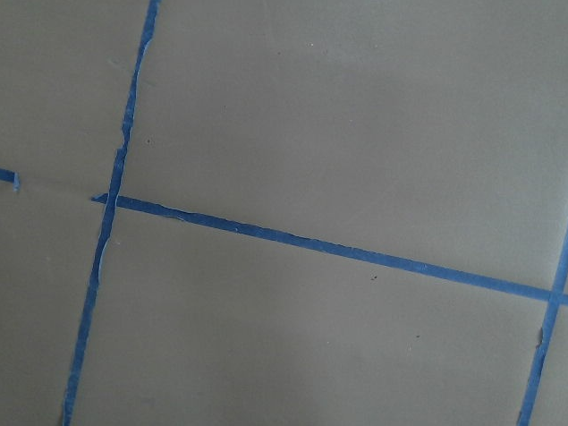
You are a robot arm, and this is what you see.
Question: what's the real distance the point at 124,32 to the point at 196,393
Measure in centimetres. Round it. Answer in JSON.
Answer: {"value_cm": 33}

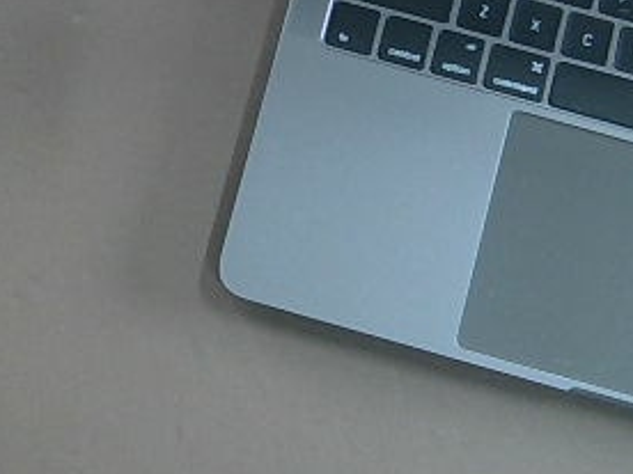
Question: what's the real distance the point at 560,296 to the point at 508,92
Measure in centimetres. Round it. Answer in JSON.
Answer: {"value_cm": 7}

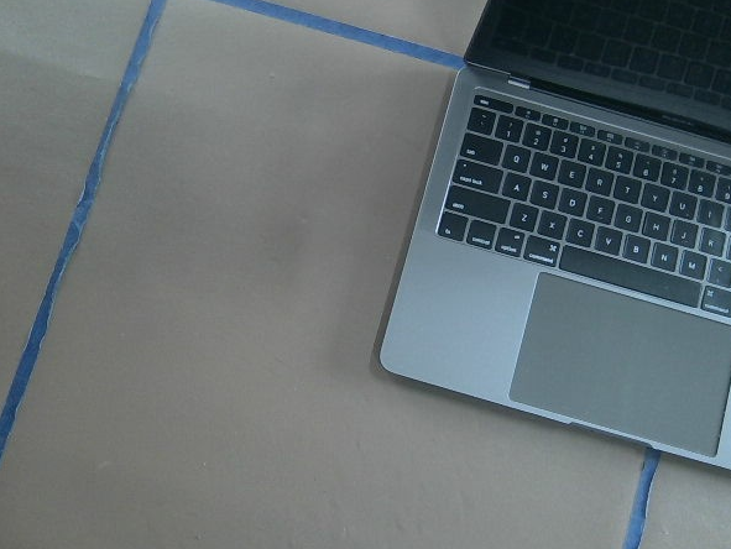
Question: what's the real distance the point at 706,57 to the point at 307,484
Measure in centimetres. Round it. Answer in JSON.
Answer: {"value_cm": 39}

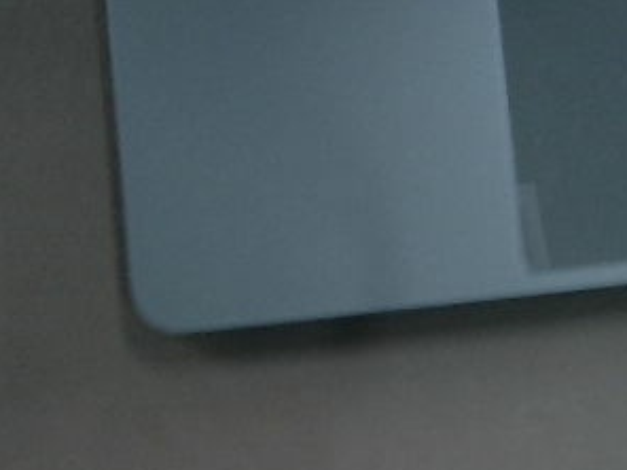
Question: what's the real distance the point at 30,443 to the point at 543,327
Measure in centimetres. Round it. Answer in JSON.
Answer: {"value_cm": 12}

